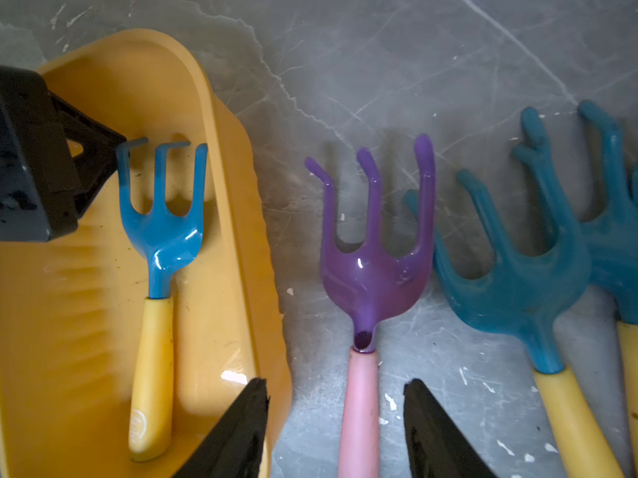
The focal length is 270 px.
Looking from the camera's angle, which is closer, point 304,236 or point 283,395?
point 283,395

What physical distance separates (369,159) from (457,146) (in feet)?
0.179

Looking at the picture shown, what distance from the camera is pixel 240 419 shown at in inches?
2.91

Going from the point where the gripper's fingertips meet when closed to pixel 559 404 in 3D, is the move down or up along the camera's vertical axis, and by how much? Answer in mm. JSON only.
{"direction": "down", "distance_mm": 29}

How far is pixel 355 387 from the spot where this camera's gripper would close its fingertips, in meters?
0.071

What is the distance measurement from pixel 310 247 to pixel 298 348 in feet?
0.215

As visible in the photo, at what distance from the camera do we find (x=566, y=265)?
0.133m

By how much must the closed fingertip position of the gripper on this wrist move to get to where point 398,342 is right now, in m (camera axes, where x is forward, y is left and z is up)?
(0.076, -0.047, -0.011)

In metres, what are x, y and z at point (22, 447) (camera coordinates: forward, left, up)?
(0.163, 0.172, -0.113)

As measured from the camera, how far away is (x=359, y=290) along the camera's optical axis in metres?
0.159

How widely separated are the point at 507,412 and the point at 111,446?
0.844ft

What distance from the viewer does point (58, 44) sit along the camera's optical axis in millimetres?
247

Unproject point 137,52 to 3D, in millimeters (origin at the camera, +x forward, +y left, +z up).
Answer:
(150, 98, 94)

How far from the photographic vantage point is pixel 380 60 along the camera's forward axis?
0.582 feet

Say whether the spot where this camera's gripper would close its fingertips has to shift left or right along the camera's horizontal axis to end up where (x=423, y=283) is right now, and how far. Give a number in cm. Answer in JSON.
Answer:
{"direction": "right", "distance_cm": 5.2}

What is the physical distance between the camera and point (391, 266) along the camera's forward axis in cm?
15.3

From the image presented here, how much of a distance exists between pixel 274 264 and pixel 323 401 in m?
0.093

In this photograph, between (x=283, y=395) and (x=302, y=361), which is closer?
(x=283, y=395)

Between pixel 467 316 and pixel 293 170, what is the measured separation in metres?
0.138

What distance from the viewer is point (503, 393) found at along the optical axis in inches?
6.12

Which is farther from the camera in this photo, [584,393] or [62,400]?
[62,400]

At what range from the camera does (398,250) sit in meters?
0.172

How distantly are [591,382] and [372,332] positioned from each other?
0.413ft

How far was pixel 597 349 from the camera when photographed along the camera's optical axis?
14.5 cm

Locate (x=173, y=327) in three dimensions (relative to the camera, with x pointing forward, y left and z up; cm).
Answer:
(20.9, 11.0, -6.3)
